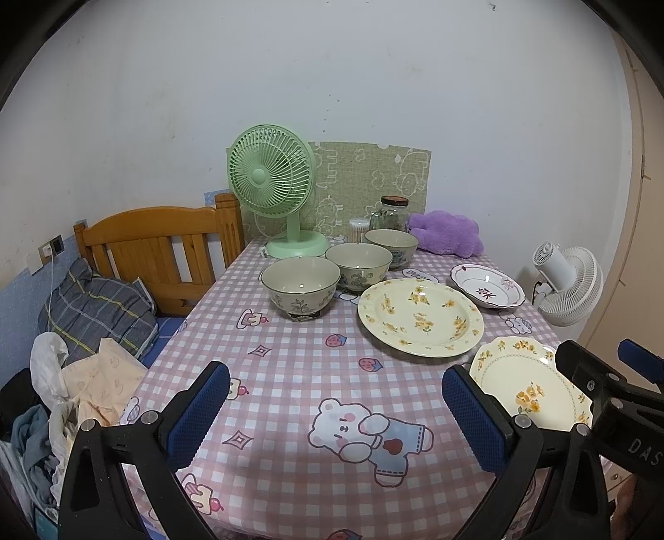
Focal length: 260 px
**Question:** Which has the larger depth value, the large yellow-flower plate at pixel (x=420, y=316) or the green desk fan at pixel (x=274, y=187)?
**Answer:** the green desk fan

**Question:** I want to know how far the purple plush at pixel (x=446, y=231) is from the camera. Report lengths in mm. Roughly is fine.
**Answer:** 636 millimetres

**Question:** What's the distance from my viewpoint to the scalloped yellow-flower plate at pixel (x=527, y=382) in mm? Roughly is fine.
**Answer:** 279 millimetres

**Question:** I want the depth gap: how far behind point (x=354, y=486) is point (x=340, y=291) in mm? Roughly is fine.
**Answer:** 299 millimetres

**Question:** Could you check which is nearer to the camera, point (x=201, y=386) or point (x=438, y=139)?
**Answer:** point (x=201, y=386)

